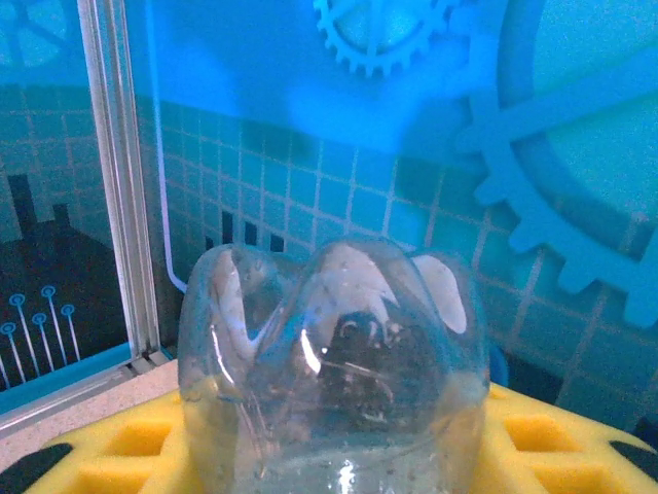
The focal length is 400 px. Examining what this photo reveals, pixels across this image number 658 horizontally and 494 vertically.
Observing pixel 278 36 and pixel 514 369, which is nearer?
pixel 514 369

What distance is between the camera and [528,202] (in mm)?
239

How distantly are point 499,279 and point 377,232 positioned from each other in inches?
3.91

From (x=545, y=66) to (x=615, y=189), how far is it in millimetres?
76

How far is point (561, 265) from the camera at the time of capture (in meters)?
0.235

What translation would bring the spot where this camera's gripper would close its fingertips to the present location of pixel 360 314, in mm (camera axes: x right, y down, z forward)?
(3, -24, -27)

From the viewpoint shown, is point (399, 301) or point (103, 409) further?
point (103, 409)

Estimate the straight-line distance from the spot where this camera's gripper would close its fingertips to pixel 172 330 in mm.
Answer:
627

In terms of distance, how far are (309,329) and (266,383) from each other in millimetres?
10

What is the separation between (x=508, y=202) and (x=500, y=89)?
0.067 metres

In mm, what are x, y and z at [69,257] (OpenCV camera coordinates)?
(-380, 10, 580)

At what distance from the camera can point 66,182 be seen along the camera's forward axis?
0.545m

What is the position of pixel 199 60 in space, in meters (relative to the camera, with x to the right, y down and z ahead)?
(-0.139, -0.203, 0.424)

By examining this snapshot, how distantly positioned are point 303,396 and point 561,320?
9.22 inches

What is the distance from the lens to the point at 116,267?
0.636 m

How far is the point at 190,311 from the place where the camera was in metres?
0.075

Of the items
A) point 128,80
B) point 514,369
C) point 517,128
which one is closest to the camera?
point 517,128

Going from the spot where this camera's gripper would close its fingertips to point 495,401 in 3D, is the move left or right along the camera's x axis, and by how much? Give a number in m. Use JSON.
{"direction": "right", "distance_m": 0.030}

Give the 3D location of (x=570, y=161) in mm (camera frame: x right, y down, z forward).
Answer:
(132, -50, 220)

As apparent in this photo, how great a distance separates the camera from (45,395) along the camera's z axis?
1.966 ft

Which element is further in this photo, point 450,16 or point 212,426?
point 450,16

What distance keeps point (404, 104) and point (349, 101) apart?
0.050 meters

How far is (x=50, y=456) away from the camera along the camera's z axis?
0.060 m

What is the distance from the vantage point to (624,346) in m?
0.223

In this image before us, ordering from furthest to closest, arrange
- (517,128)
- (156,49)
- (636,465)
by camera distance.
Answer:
(156,49) > (517,128) > (636,465)

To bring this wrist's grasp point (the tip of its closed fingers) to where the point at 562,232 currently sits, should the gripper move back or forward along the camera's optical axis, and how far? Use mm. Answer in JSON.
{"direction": "forward", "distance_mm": 138}

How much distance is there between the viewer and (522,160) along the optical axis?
0.236 metres
